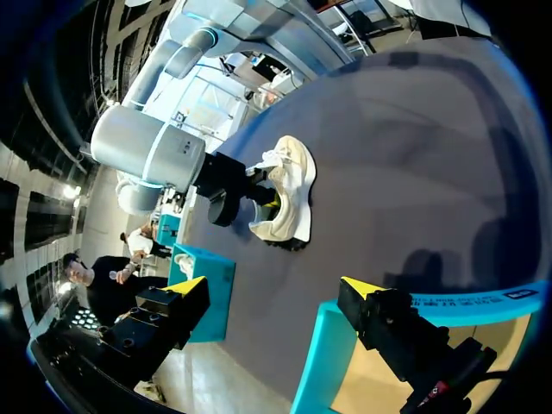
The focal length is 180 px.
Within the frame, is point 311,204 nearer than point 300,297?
No

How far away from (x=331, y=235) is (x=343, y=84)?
0.434m

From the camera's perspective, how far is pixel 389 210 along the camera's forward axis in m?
0.266

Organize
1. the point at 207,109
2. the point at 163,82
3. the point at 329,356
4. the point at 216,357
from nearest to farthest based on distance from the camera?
the point at 329,356 → the point at 216,357 → the point at 163,82 → the point at 207,109

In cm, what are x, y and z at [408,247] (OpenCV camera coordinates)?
(21.0, 5.7, 22.5)

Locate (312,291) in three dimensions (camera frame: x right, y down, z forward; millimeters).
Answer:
(77, 161, 336)

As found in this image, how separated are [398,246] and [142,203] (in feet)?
1.483

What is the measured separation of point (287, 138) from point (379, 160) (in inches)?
9.33

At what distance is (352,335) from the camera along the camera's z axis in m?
0.219

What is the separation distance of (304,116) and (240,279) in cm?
54.2

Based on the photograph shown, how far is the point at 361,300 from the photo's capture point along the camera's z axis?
3.05 inches

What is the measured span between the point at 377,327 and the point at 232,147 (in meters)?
0.939

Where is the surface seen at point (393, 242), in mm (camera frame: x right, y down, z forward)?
(193, 51, 247)

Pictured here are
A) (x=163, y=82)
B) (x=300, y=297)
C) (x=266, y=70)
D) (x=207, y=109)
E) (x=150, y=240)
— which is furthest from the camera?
(x=150, y=240)

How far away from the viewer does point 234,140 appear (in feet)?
2.942

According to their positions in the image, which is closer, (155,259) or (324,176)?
(324,176)

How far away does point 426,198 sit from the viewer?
21.8cm

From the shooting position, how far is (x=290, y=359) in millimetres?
312

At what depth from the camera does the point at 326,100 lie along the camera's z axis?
0.452 meters

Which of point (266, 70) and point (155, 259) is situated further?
point (155, 259)

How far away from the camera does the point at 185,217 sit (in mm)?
1505

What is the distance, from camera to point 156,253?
146.39 inches

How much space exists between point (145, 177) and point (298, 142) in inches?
13.65
